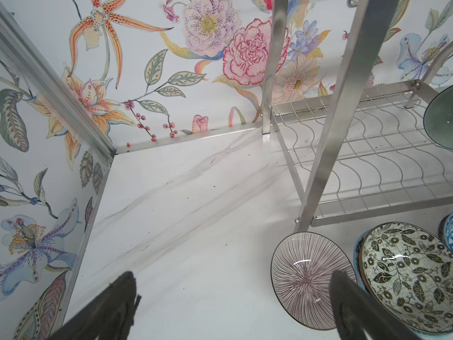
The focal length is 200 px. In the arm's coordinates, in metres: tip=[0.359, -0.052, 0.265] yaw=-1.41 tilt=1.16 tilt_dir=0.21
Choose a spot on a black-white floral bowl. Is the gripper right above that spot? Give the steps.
Black-white floral bowl: pixel (412, 273)
Where the gripper would land: (251, 324)
Error right in the image ≈ 0.237 m
Error up in the image ≈ 0.051 m
Image right, in the arm's axes = (cos(yaw), sin(yaw)) = (cos(-1.41), sin(-1.41)) = (0.160, -0.987)
Image up, in the arm's axes = (-sin(yaw), cos(yaw)) = (0.987, 0.160)
Move = error right · image right + error up · image up = 0.237 · (0.160, -0.987) + 0.051 · (0.987, 0.160) = (0.088, -0.226) m
Goal = tip + move = (0.359, -0.052) + (0.088, -0.226) = (0.447, -0.278) m
Length of the move = √(0.088² + (-0.226)²) = 0.243 m
Lined up (within 0.02 m)? 0.243 ≥ 0.02, so no
